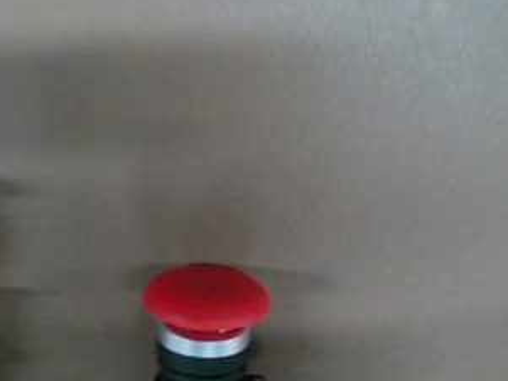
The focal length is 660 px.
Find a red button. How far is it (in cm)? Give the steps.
Pixel: (205, 302)
Opposite edges: (144, 302), (269, 302)
Span in the image = 269 − 144 = 125 px
Physical span ≈ 4.0 cm
Distance from the camera = focal length × physical span / span in the image = 660 × 4.0 / 125 = 21.1 cm
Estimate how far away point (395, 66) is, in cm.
20.0
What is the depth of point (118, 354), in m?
0.237
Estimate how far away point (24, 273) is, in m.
0.229
